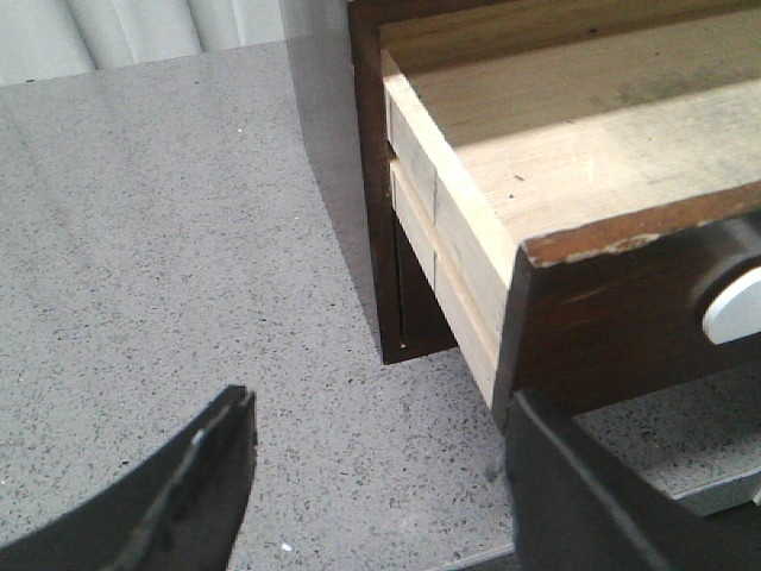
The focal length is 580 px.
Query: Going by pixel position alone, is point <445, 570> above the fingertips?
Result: No.
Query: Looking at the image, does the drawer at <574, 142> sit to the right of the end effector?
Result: yes
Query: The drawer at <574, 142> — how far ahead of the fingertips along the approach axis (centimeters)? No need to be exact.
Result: The drawer at <574, 142>: 19 centimeters.
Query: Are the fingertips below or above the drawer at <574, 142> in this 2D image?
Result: In the 2D image, the fingertips are below the drawer at <574, 142>.
